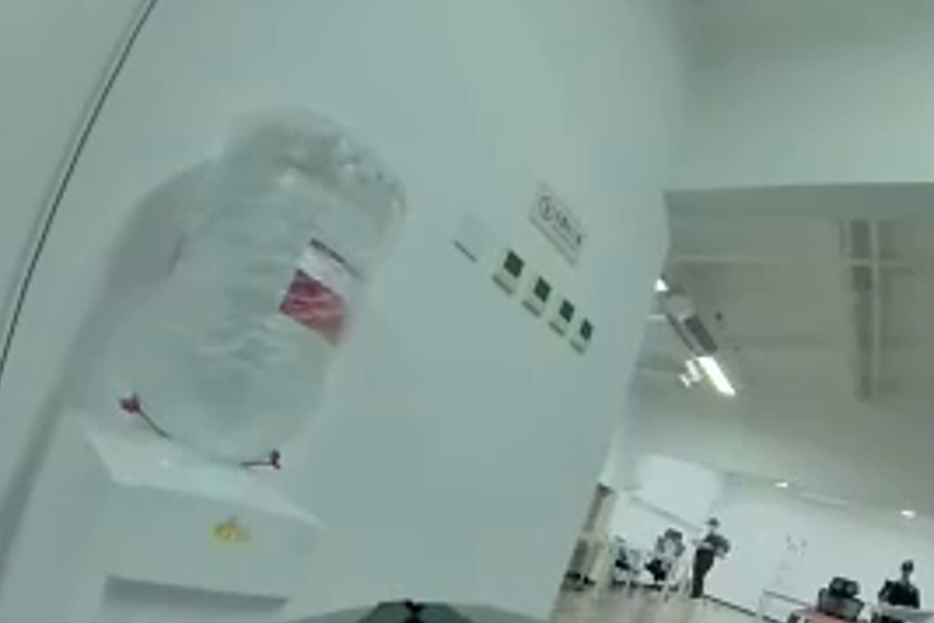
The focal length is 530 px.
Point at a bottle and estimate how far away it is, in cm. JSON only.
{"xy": [299, 208], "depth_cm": 60.3}
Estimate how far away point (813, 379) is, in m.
4.87
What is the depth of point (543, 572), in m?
1.54
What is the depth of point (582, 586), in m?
4.87
